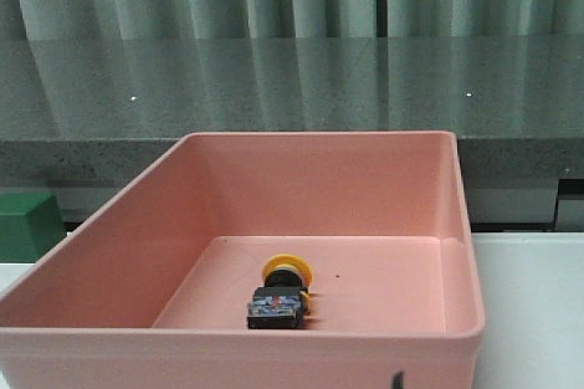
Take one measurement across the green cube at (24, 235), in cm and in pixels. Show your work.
Real size ≈ 6.4 cm
Endpoints: (24, 193), (24, 261)
Size in pixels = 261 - 193 = 68 px
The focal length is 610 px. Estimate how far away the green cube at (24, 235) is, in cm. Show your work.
Depth = focal length × real size / size in pixels = 610 × 6.4 / 68 = 57.4 cm
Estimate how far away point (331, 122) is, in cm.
60.7
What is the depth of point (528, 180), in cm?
57.7
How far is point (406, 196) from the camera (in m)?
0.56
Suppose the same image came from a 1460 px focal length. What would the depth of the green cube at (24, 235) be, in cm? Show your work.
Depth = focal length × real size / size in pixels = 1460 × 6.4 / 68 = 137.4 cm
